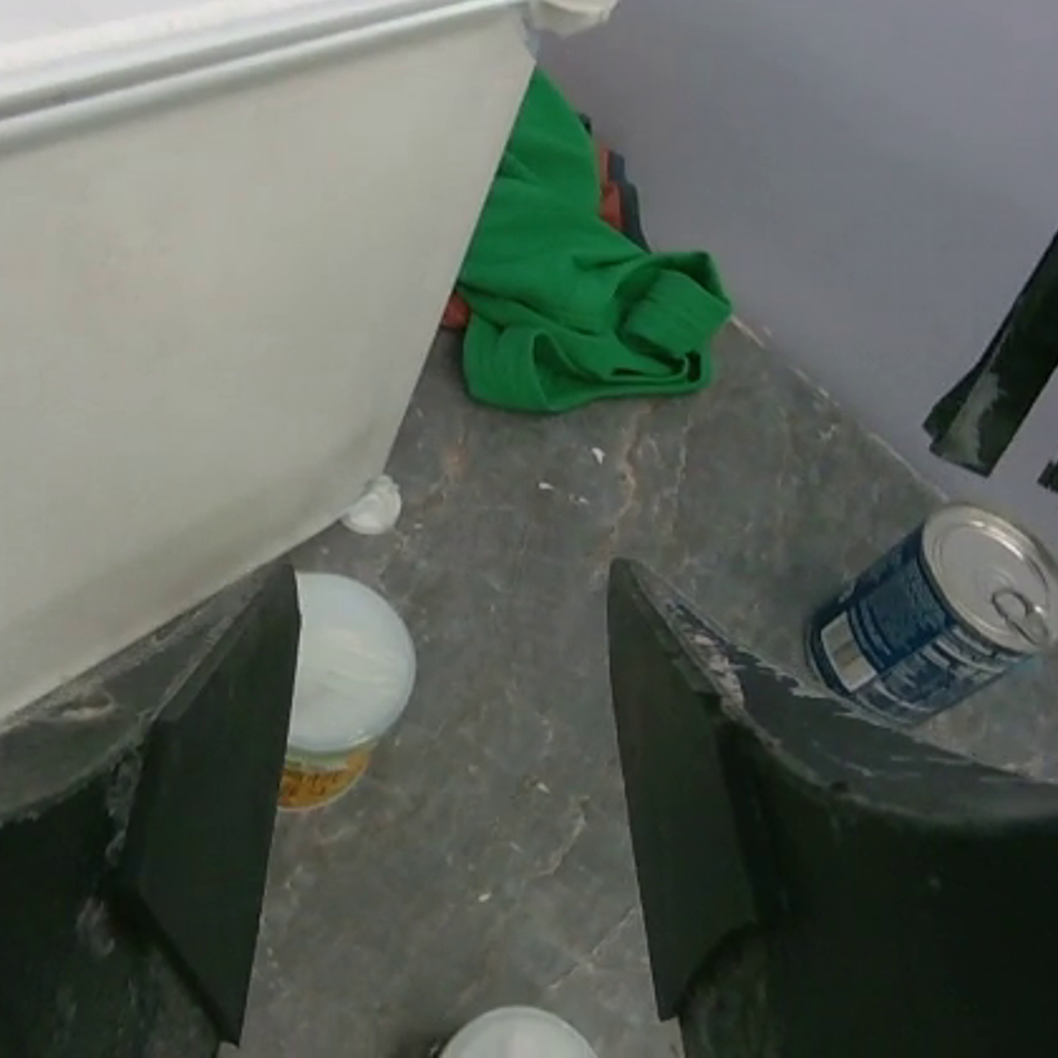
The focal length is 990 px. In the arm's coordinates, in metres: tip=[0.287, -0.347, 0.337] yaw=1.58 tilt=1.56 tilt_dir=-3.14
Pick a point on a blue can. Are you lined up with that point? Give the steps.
Blue can: pixel (966, 598)
Where the gripper would land if it went straight down: (240, 986)
Offset right in the picture ≈ 0.314 m
Offset up in the picture ≈ 0.158 m
Picture right, in the arm's axes = (cos(yaw), sin(yaw)) = (cos(1.58), sin(1.58)) = (-0.009, 1.000)
Picture up, in the arm's axes = (-sin(yaw), cos(yaw)) = (-1.000, -0.009)
Move = offset right × picture right + offset up × picture up = 0.314 × (-0.009, 1.000) + 0.158 × (-1.000, -0.009) = (-0.161, 0.313) m
Goal = tip + move = (0.287, -0.347) + (-0.161, 0.313) = (0.126, -0.034) m
Distance to move = √((-0.161)² + 0.313²) = 0.352 m
Lined up (within 0.02 m)? 0.352 ≥ 0.02, so no
